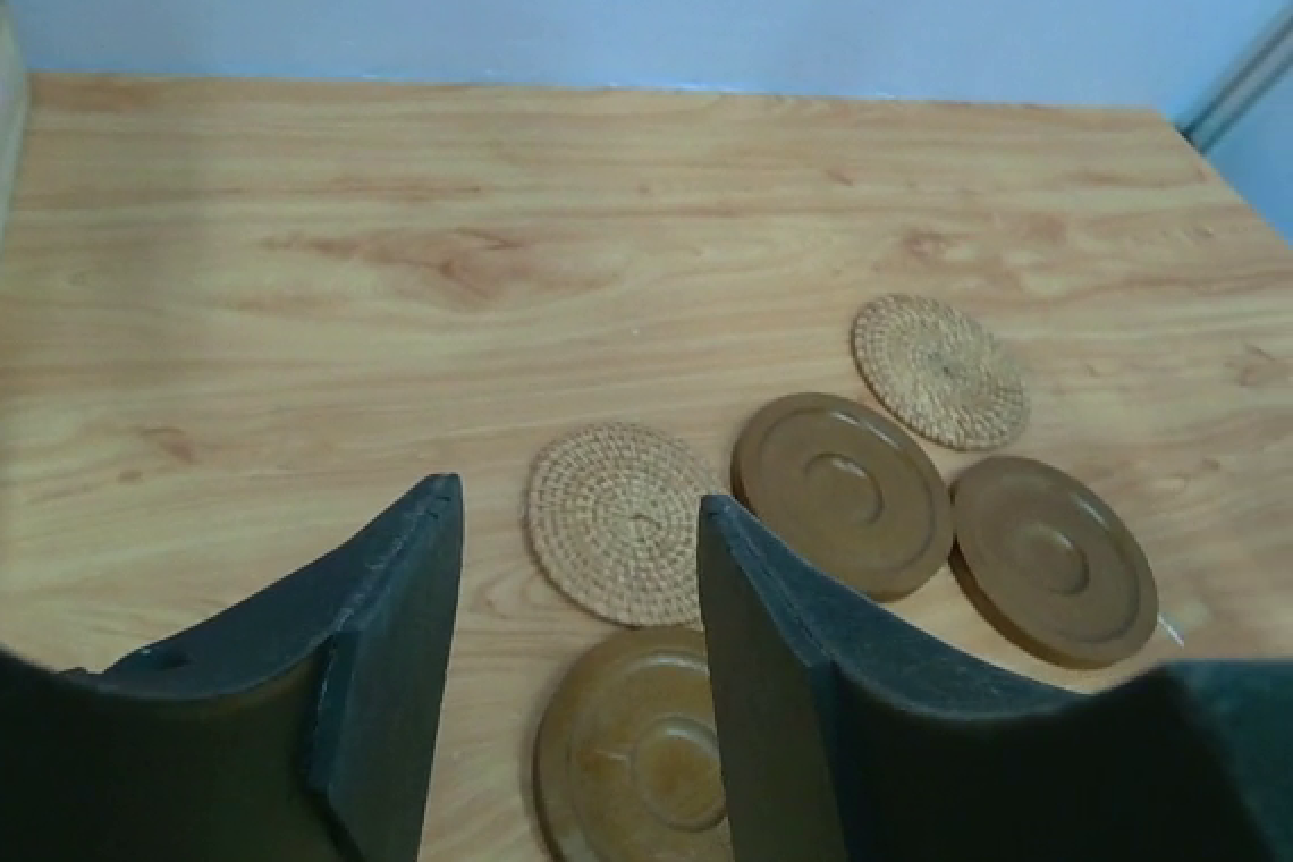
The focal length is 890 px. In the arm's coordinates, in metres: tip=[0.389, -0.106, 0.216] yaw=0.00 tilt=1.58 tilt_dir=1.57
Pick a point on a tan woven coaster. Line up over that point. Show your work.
Tan woven coaster: at (937, 368)
Where the gripper would land: (440, 819)
Offset right in the picture: about 0.245 m
Offset up in the picture: about 0.251 m
Picture right, in the arm's axes = (cos(yaw), sin(yaw)) = (cos(0.00), sin(0.00)) = (1.000, 0.000)
Picture up, in the arm's axes = (-sin(yaw), cos(yaw)) = (0.000, 1.000)
Move = offset right * picture right + offset up * picture up = 0.245 * (1.000, 0.000) + 0.251 * (0.000, 1.000) = (0.245, 0.251) m
Target = tip + move = (0.389, -0.106) + (0.245, 0.251) = (0.634, 0.145) m
Length of the move = sqrt(0.245^2 + 0.251^2) = 0.351 m
Lined up to begin with (within 0.02 m)? 0.351 >= 0.02, so no
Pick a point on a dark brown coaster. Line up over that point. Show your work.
Dark brown coaster: at (831, 475)
Where the gripper would land: (440, 819)
Offset right in the picture: about 0.165 m
Offset up in the picture: about 0.164 m
Picture right, in the arm's axes = (cos(yaw), sin(yaw)) = (cos(0.00), sin(0.00)) = (1.000, 0.000)
Picture up, in the arm's axes = (-sin(yaw), cos(yaw)) = (0.000, 1.000)
Move = offset right * picture right + offset up * picture up = 0.165 * (1.000, 0.000) + 0.164 * (0.000, 1.000) = (0.165, 0.164) m
Target = tip + move = (0.389, -0.106) + (0.165, 0.164) = (0.554, 0.058) m
Length of the move = sqrt(0.165^2 + 0.164^2) = 0.233 m
Lined up to begin with (within 0.02 m)? 0.233 >= 0.02, so no
